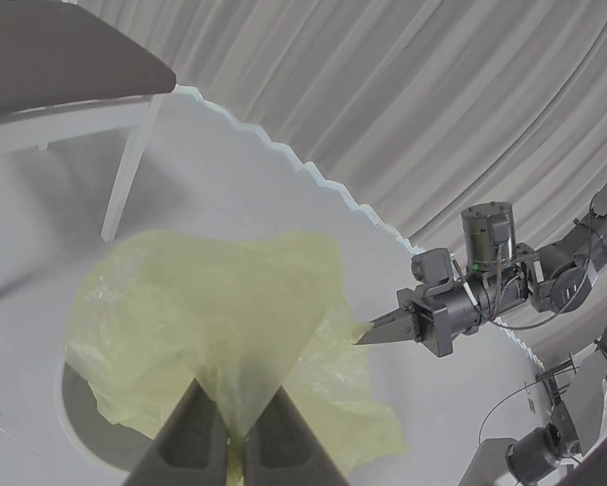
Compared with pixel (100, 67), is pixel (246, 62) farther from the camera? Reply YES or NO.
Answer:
YES
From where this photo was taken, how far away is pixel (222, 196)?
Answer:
0.946 m
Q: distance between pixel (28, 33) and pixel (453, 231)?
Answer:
1.989 m
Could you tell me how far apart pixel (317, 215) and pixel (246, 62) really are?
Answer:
0.818 m
